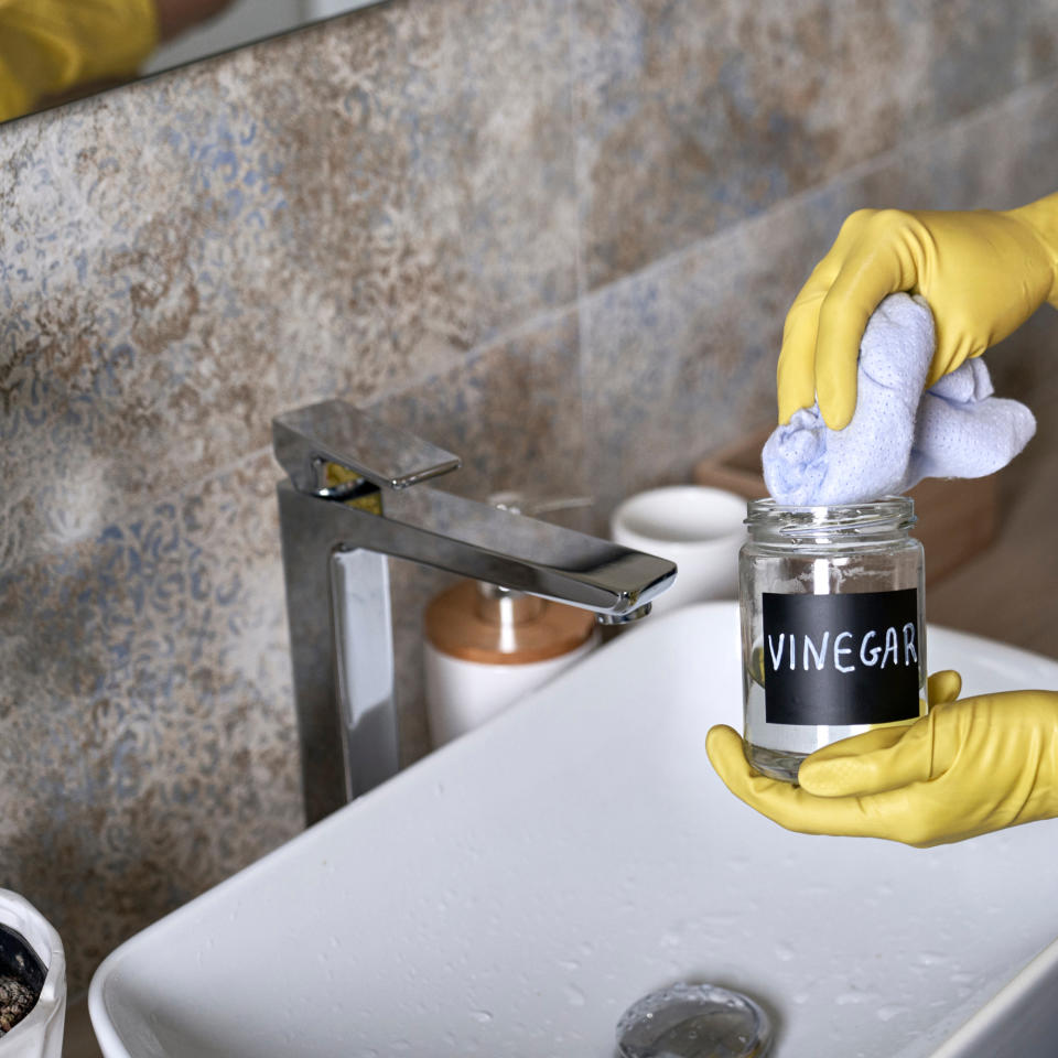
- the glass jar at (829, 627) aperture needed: 79 millimeters.
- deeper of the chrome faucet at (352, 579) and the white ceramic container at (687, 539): The white ceramic container.
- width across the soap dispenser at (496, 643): 76 millimeters.
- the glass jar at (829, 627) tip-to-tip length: 122 millimeters.
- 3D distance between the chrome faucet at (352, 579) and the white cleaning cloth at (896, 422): 310 millimeters.
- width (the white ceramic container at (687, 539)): 82 millimeters.
